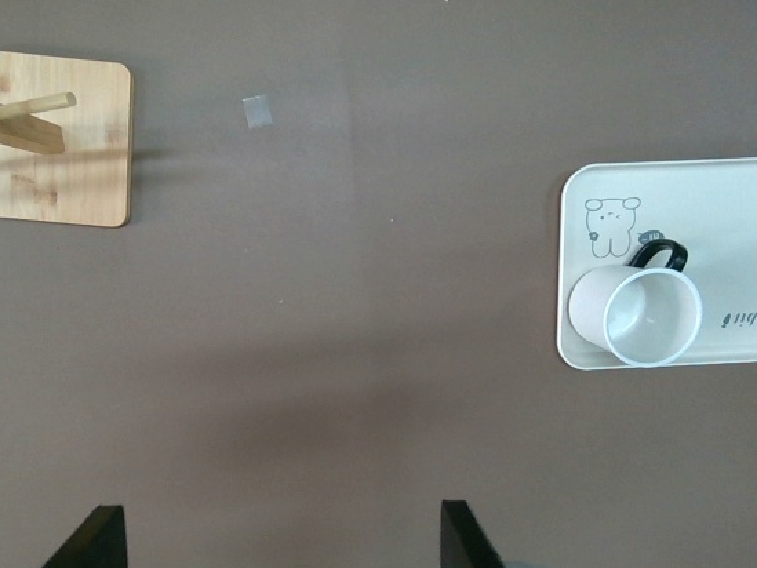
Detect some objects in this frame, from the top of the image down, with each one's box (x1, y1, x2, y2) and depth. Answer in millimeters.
1. clear tape piece: [243, 94, 273, 130]; 535 mm
2. white tray: [557, 159, 757, 369]; 562 mm
3. white mug: [568, 239, 703, 367]; 579 mm

